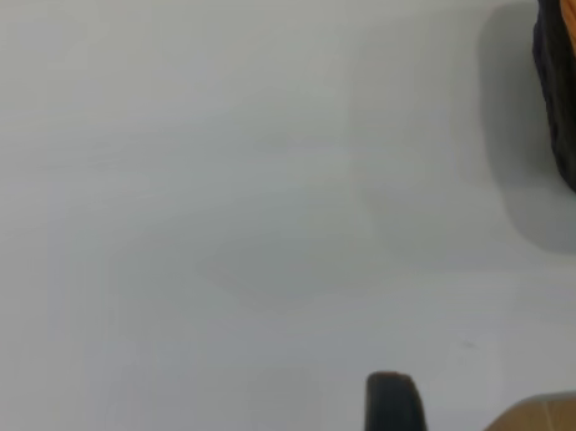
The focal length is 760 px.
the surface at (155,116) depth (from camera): 21.7 in.
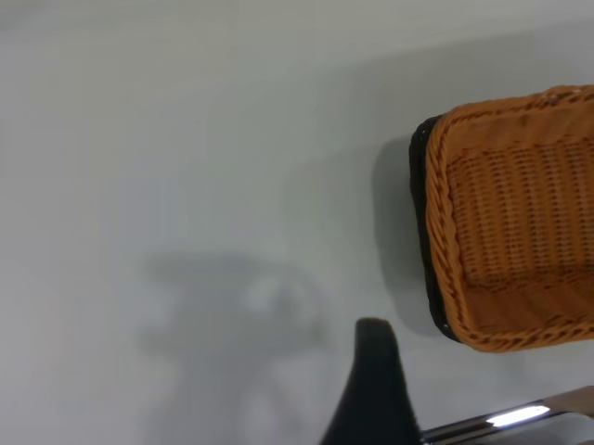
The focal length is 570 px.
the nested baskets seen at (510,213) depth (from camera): 21.6 in.
